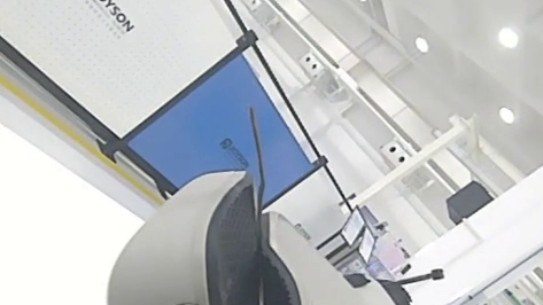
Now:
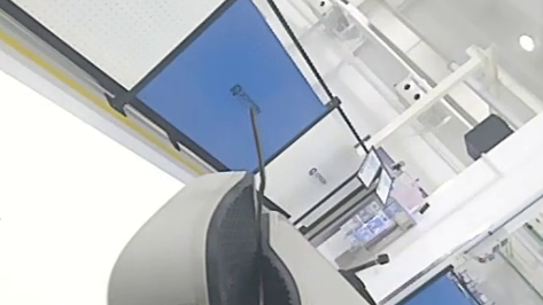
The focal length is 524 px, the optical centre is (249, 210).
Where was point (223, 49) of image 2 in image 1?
[215, 104]
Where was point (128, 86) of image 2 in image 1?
[120, 134]
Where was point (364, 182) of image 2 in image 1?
[347, 241]
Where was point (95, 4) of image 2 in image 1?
[95, 56]
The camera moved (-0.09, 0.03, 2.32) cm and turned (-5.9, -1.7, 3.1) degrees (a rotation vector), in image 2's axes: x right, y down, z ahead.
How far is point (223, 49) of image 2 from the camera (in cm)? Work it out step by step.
Match in image 1: (215, 104)
Lens distortion: small
Without the rotation = (215, 104) rotated by (5.9, 1.7, -3.1) degrees = (223, 48)
Shift in y = 48 - 49 = -1 px, too small to triangulate
Depth ≈ 298.2 cm
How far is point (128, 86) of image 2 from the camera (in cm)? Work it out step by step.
Match in image 1: (120, 134)
Lens distortion: small
Without the rotation = (120, 134) rotated by (5.9, 1.7, -3.1) degrees = (129, 85)
Shift in x = 129 - 128 = 1 px, too small to triangulate
Depth ≈ 291.4 cm
